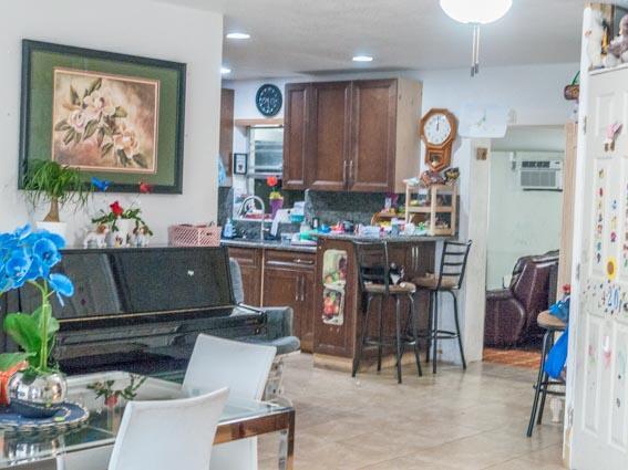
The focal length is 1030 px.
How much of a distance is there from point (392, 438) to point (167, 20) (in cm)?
266

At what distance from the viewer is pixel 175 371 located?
16.6 feet

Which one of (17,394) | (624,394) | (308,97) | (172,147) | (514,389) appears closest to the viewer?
(17,394)

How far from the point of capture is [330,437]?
5658 millimetres

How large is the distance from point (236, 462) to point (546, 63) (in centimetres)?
497

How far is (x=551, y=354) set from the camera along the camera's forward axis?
5584 millimetres

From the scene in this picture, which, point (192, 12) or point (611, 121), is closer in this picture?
point (611, 121)

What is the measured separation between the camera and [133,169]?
5.65m

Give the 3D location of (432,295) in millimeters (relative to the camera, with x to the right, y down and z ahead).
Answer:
(939, 483, 8146)

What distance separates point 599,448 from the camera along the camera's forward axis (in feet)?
16.0

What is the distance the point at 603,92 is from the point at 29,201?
288 centimetres

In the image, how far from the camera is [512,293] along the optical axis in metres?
9.04

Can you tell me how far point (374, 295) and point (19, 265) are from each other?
491 cm

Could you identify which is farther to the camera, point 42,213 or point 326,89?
point 326,89

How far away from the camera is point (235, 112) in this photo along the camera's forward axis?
948 centimetres

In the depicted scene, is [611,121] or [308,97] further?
[308,97]

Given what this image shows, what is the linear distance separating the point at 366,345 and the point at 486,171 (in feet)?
5.68

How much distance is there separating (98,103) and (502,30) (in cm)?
247

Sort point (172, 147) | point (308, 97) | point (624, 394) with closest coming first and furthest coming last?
point (624, 394), point (172, 147), point (308, 97)

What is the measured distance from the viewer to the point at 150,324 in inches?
196

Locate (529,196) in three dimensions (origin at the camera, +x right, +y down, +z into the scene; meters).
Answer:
(2.46, -0.44, 11.70)

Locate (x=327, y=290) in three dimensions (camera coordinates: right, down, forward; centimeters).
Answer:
(10, 42, 773)

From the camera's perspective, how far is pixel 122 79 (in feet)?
18.2
